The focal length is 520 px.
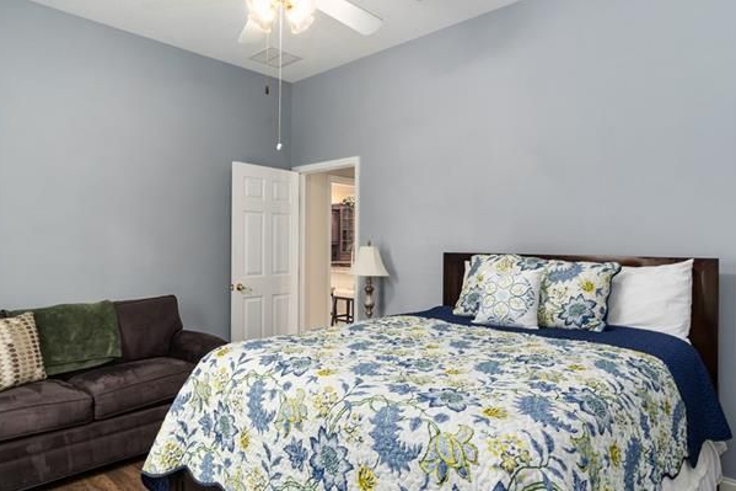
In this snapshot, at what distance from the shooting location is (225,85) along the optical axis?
15.5 ft

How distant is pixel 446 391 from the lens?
62.6 inches

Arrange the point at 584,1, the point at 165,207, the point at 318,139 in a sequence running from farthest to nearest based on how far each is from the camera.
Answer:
the point at 318,139, the point at 165,207, the point at 584,1

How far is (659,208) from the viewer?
3040 mm

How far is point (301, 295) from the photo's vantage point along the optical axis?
5208 millimetres

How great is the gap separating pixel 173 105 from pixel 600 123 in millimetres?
3285

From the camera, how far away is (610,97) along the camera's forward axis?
3223mm

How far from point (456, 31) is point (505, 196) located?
1344 mm

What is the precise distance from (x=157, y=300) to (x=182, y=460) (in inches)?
81.9

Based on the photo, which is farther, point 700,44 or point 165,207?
point 165,207

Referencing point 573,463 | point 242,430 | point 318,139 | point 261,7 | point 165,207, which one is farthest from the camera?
point 318,139

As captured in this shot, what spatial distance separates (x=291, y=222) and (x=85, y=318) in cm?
218

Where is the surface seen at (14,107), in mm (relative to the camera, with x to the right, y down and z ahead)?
(-2430, -942, 3398)

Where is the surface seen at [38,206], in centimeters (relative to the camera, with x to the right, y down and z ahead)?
(-233, -28, 352)

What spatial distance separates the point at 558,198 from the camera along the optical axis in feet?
11.3

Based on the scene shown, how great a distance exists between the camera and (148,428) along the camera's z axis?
3.11 m

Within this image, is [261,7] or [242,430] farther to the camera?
[261,7]

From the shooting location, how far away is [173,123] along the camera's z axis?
4.31 meters

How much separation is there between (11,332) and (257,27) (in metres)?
2.24

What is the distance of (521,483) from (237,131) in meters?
4.27

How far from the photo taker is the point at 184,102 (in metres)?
4.39

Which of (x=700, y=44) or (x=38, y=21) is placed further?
(x=38, y=21)

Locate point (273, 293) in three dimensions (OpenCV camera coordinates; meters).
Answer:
(-0.93, 0.46, 4.96)
